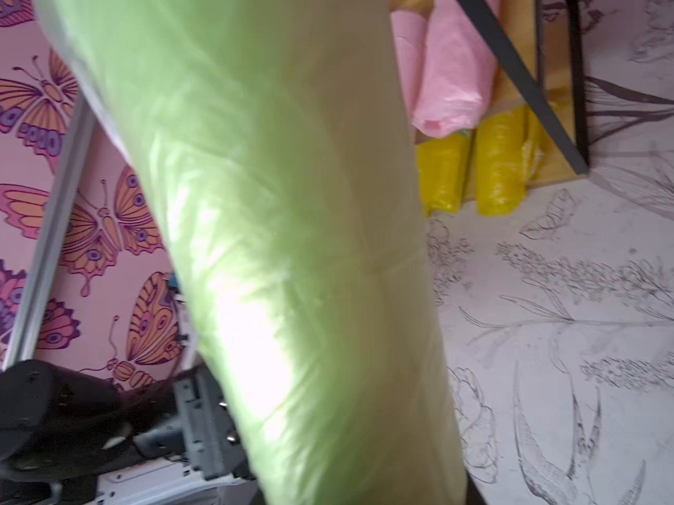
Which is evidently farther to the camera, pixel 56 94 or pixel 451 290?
pixel 56 94

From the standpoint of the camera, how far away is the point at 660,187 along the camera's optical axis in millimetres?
318

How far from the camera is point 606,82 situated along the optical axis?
371 millimetres

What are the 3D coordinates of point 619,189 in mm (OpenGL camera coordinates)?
(295, 61, -342)

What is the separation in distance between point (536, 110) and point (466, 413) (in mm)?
327

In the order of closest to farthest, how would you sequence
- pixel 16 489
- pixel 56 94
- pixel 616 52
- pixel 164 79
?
1. pixel 164 79
2. pixel 16 489
3. pixel 616 52
4. pixel 56 94

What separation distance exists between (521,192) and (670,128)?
0.474 ft

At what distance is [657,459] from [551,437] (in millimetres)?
86

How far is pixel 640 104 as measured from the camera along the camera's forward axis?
342 millimetres

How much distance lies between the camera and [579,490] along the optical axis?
32.1 cm

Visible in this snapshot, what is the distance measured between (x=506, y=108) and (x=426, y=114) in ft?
0.209

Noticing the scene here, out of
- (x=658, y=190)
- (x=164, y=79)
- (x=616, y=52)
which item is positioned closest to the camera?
(x=164, y=79)

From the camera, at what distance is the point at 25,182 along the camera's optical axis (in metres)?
0.590

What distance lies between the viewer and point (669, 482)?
27.6cm

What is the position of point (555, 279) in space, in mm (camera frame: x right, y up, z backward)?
(245, -28, -372)

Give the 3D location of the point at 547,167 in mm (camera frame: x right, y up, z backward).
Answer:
(247, 92, -390)

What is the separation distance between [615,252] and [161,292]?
73.6cm

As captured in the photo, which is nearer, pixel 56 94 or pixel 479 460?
pixel 479 460

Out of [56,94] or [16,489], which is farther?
[56,94]

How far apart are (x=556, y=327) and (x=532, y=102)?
0.228m

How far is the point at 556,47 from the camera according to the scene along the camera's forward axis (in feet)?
1.351

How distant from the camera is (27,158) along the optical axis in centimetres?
58.9

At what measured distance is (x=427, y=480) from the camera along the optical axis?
65 mm
